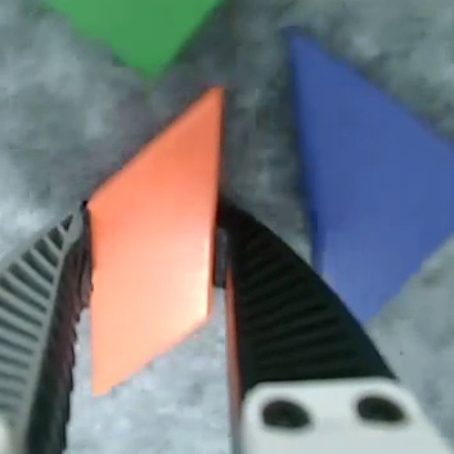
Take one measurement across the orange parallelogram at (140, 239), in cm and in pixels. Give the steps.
Actual size ≈ 2.5 cm
Edge pixels: (90, 237), (214, 244)
Size in pixels = √((214 − 90)² + (244 − 237)²) = 124 px
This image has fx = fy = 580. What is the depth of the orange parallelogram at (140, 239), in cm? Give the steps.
Distance from the camera = focal length × actual size / size in pixels = 580 × 2.5 / 124 = 11.7 cm
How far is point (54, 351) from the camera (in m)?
0.089
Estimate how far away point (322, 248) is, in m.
0.112
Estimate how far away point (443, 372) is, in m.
0.140
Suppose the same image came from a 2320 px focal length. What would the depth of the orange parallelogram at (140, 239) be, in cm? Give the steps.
Distance from the camera = focal length × actual size / size in pixels = 2320 × 2.5 / 124 = 46.8 cm
